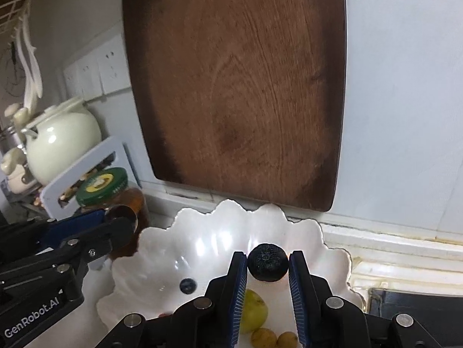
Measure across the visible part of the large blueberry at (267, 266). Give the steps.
True span ~ 2.1 cm
Endpoints: (267, 243), (267, 282)
Span in the image = 282 - 243 = 39 px
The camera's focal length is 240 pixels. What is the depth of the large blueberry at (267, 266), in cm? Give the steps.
Distance from the camera = focal length * true span / span in the image = 240 * 2.1 / 39 = 12.9 cm
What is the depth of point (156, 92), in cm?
24.9
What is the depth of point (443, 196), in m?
0.227
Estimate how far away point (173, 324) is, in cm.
6.5
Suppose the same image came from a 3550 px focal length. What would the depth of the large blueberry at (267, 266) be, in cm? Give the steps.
Distance from the camera = focal length * true span / span in the image = 3550 * 2.1 / 39 = 191.2 cm
